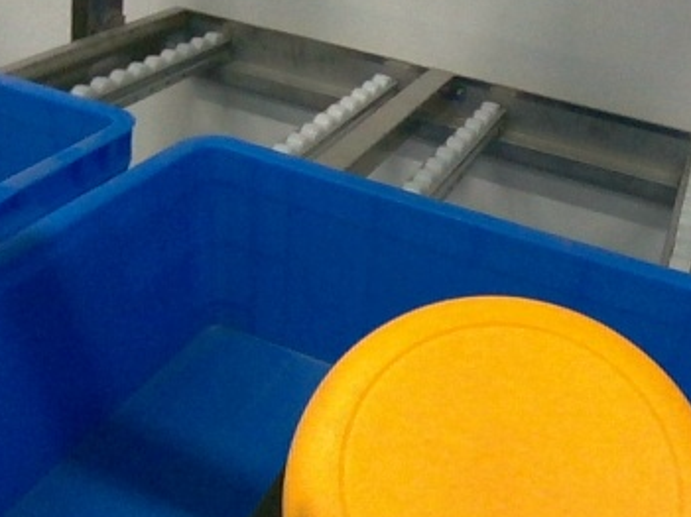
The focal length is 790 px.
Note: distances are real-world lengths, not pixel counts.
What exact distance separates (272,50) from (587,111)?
1.598 ft

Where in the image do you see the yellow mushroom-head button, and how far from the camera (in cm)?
(506,494), 6.2 cm

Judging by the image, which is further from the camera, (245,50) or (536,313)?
(245,50)

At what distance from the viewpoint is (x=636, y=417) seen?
0.065 metres

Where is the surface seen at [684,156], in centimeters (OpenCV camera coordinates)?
(44.4, -13.5, 100.1)

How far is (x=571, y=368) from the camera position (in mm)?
67

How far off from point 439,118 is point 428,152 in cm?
6.5

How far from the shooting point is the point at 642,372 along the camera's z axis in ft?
0.223

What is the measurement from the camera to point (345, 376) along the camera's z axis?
0.227 ft

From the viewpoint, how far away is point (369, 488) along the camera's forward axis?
63 mm

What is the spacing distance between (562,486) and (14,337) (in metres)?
0.417

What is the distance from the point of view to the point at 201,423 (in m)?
0.533

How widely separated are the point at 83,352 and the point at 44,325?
45 mm

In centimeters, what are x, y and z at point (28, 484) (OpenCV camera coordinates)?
(-18.5, 13.2, 47.5)

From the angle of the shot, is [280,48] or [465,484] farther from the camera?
[280,48]

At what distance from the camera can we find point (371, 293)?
533 mm

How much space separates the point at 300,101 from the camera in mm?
1209

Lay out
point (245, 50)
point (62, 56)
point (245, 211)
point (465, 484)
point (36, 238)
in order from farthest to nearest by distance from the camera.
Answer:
point (245, 50) > point (62, 56) > point (245, 211) > point (36, 238) > point (465, 484)
